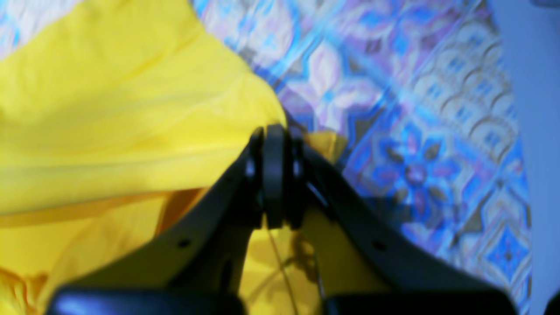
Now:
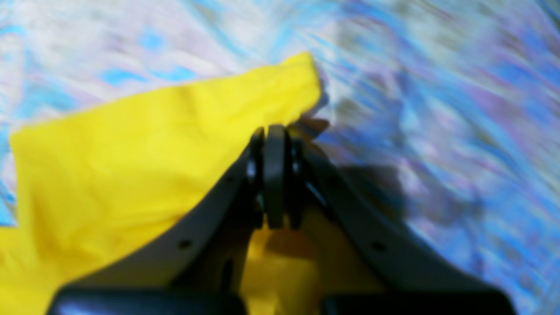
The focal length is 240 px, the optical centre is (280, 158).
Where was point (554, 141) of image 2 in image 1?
[421, 64]
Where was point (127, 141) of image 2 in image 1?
[79, 80]
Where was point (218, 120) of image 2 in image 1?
[151, 59]
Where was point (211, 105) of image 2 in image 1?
[145, 48]
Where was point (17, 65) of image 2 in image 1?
out of view
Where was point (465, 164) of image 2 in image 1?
[352, 86]
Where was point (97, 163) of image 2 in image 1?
[56, 98]
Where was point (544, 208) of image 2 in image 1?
[420, 116]
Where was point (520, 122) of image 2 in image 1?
[392, 51]
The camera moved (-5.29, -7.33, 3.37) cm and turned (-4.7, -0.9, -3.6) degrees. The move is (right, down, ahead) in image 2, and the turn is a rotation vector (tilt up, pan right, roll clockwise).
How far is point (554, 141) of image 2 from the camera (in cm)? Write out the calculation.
Same point in image 1: (421, 64)
Lens distortion: too large to triangulate
Estimated depth ≈ 14.9 cm
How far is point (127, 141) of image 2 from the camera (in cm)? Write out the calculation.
Same point in image 1: (79, 80)
Lens distortion: small
With the camera's turn undone = (79, 80) rotated by (4.7, 0.9, 3.6) degrees = (85, 46)
Parallax in y = 46 - 141 = -95 px
Pixels from centre = 46 - 158 = -112 px
Depth = (focal length × move down - pixels from centre × move ahead) / parallax = (240 × (-7.33) - (-112) × 3.37) / (-95) = (-1759.2 - (-377.44)) / (-95) = -1381.76 / (-95) = 14.5 cm
